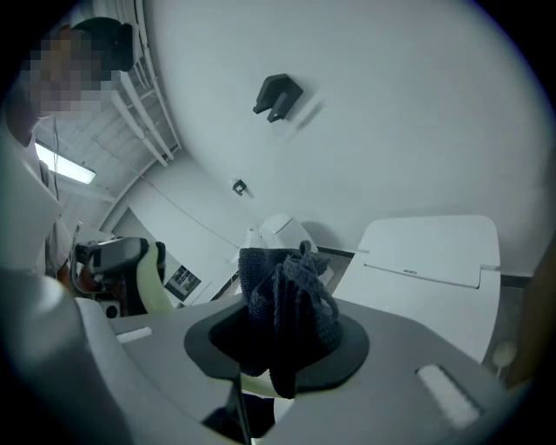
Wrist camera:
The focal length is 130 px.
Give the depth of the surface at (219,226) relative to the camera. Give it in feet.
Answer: around 7.8 feet
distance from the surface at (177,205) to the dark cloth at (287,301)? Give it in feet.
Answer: around 9.5 feet
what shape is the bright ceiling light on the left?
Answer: long and rectangular
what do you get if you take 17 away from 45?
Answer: 45 minus 17 is 28.
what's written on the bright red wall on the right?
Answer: the wall is actually a pale white-grey, and there's no writing to be seen on it.
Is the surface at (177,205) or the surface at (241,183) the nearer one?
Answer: the surface at (241,183)
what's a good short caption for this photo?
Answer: gripper view in a white room
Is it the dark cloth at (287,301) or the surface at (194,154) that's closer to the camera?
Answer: the dark cloth at (287,301)
